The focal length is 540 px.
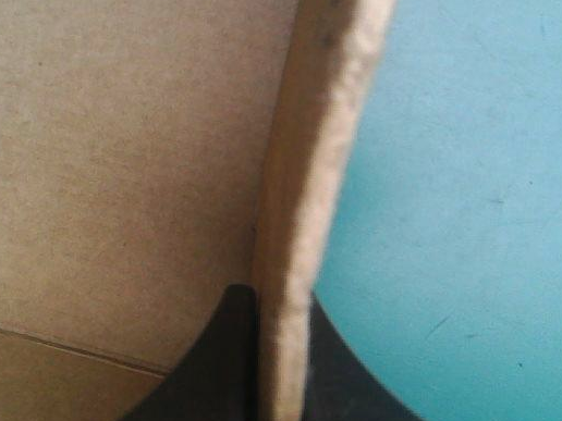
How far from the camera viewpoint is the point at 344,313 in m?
0.218

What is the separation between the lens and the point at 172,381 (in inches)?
3.22

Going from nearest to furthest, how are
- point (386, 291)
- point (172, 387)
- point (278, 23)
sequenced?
point (172, 387) → point (278, 23) → point (386, 291)

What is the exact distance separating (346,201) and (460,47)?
0.227 ft

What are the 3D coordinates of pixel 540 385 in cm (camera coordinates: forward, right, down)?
(22.4, 10.3, 7.0)

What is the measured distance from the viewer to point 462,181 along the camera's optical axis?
20.6 cm

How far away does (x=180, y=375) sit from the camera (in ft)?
0.273

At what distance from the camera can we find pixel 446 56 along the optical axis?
7.70 inches

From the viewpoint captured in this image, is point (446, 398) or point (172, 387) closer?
point (172, 387)

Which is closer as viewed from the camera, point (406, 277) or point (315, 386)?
point (315, 386)

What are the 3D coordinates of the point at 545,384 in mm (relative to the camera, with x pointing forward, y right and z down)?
(224, 105, 69)

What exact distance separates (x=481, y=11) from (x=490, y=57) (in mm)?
16

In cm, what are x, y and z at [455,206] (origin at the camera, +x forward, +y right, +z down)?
(20.8, 6.6, -0.2)

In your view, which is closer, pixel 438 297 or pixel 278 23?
pixel 278 23

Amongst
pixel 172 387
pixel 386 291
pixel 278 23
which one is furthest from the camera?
pixel 386 291

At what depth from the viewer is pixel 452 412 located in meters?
0.227

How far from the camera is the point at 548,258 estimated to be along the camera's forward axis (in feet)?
0.698

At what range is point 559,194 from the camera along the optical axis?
20.7 cm

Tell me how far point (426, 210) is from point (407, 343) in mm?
54

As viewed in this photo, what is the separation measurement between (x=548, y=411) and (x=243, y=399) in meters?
0.193

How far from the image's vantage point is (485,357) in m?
0.222

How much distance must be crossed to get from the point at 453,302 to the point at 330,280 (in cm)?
4.9

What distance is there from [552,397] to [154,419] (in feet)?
0.670
